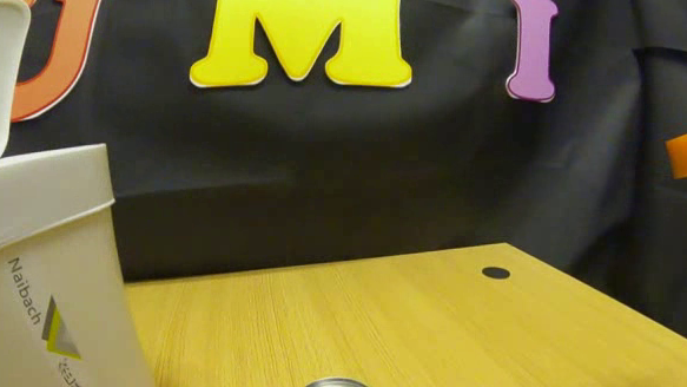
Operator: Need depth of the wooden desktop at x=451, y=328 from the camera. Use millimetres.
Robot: about 441 mm
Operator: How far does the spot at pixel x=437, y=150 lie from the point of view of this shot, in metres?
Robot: about 0.641 m
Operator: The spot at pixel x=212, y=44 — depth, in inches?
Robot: about 19.9 in
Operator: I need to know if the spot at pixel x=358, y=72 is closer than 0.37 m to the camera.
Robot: no
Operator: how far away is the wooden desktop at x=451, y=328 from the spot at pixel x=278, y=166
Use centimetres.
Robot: about 36.5 cm
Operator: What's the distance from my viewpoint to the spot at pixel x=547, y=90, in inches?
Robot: about 26.3 in
